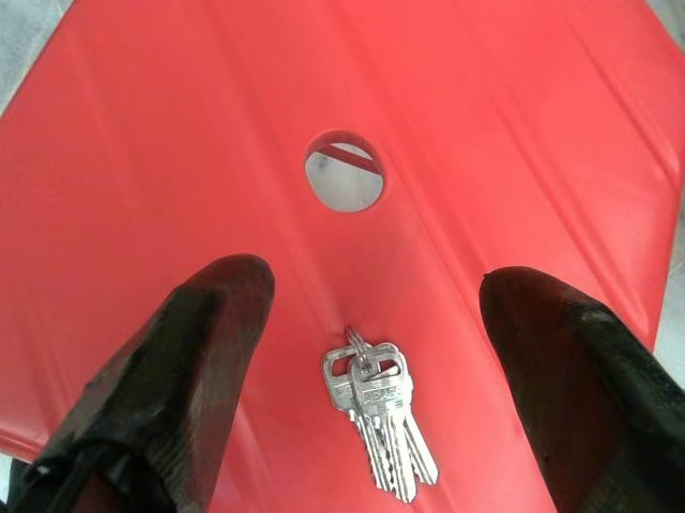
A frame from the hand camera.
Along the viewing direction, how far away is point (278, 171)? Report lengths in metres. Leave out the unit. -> 0.163
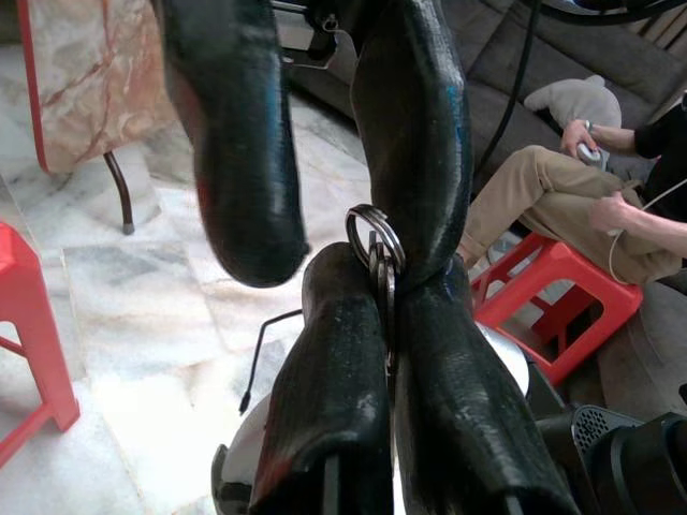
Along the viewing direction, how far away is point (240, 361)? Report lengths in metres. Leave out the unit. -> 0.938
